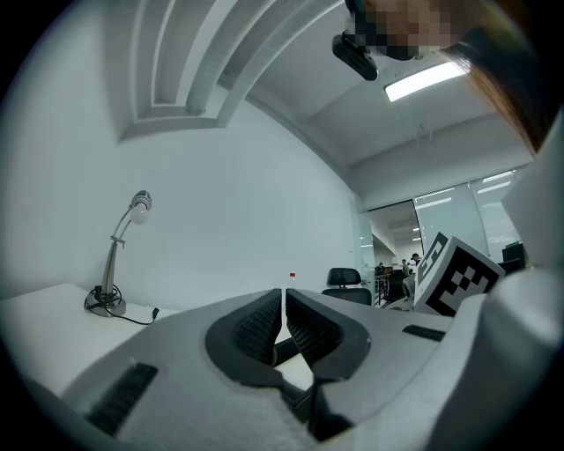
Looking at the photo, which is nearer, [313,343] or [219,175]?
[313,343]

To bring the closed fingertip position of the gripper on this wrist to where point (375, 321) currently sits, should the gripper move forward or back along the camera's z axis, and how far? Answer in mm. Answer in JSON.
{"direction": "back", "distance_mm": 61}

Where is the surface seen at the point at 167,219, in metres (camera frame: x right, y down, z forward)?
(-0.529, -0.024, 0.501)

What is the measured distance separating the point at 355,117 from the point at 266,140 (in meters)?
2.07

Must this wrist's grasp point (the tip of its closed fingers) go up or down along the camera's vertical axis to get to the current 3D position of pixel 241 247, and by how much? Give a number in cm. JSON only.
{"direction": "down", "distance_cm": 7.0}

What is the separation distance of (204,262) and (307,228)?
0.82 meters

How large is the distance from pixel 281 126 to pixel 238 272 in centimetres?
147.4

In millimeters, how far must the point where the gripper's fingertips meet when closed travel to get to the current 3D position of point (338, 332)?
64

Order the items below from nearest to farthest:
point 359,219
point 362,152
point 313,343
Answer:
point 313,343
point 359,219
point 362,152

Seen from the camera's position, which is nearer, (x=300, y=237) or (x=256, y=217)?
(x=256, y=217)

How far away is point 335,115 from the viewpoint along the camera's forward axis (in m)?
1.89

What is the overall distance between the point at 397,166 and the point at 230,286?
3.63 metres

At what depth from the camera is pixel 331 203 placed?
1.56 metres

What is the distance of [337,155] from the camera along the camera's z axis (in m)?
2.54

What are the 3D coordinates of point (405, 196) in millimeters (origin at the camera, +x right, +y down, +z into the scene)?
(2530, -582, 2130)

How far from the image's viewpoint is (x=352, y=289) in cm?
116.1

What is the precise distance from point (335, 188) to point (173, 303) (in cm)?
197.2

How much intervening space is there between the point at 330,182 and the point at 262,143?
1054mm

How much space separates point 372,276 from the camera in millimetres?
1950

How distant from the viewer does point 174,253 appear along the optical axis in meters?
0.49

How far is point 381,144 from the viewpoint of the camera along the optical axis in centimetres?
224.0

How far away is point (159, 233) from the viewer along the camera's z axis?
18.39 inches

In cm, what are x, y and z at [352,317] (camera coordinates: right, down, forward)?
(3.6, 4.8, 5.5)

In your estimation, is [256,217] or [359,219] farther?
[359,219]

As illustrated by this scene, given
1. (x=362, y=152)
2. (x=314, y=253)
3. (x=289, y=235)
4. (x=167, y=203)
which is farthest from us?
(x=362, y=152)

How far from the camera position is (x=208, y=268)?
579 mm

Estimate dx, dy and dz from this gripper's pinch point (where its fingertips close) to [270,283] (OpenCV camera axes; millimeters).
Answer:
(-87, 311, 679)
